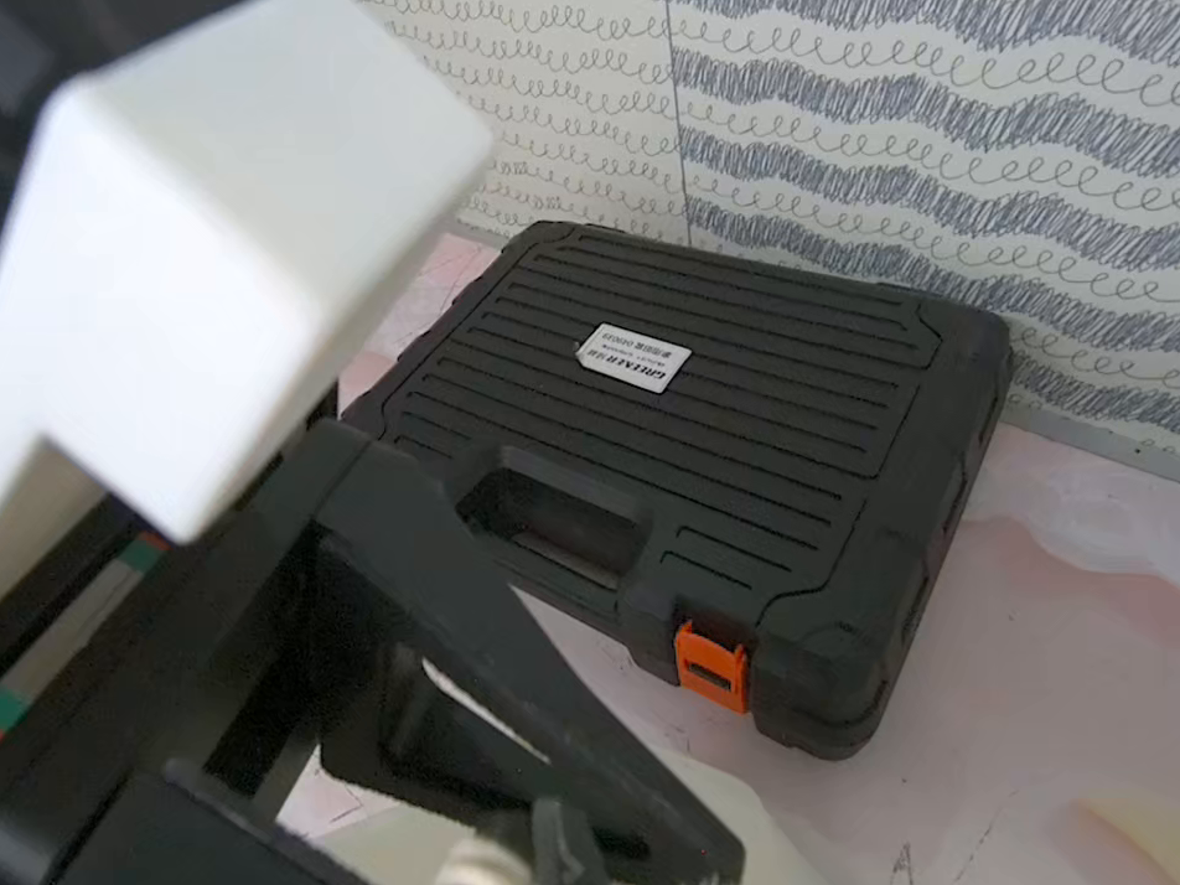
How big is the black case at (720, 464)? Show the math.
Real size ≈ 35.8 cm
Edge pixels: (412, 346), (944, 550)
Size in pixels = √((944 - 412)² + (550 - 346)²) = 570 px
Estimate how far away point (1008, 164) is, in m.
0.480
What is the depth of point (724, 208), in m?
0.643
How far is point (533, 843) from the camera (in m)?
0.087
